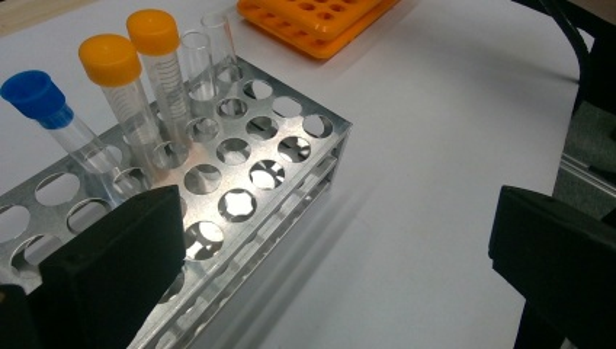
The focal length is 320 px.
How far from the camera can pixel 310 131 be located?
0.688 feet

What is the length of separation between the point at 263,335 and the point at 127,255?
152mm

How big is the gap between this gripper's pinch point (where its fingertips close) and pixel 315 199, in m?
0.127

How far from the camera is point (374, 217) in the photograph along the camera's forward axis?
0.812 feet

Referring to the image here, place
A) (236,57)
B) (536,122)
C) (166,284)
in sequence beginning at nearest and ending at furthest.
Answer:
(166,284), (236,57), (536,122)

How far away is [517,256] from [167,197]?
0.289ft

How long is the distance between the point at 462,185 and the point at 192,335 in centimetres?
23.9

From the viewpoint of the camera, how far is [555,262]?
68 millimetres

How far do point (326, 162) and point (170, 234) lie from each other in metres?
0.146

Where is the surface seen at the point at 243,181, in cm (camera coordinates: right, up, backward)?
(-3.3, -0.3, -16.2)

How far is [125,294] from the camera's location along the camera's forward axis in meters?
0.064

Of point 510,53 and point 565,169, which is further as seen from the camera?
point 565,169

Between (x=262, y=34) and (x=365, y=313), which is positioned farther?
(x=262, y=34)

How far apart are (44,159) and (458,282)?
321mm

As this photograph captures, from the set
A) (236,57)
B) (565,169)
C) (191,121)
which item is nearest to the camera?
(191,121)

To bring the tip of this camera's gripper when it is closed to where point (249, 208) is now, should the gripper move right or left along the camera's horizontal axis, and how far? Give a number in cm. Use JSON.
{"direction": "left", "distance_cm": 3.9}

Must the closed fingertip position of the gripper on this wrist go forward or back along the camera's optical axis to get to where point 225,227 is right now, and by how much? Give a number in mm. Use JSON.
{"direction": "forward", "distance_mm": 35}

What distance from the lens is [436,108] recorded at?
327mm

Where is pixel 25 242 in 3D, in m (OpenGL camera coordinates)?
(-0.120, -0.029, -0.133)

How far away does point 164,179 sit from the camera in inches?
6.20

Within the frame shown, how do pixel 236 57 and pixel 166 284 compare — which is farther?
pixel 236 57

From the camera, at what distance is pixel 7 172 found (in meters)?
0.226

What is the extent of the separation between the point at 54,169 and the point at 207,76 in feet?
0.292

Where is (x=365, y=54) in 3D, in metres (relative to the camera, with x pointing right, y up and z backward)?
(0.065, 0.137, -0.359)

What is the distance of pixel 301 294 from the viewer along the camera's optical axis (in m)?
0.208

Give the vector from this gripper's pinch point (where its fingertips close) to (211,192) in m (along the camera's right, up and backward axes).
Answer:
(-0.058, -0.001, -0.043)

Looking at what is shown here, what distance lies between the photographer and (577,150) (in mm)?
1255
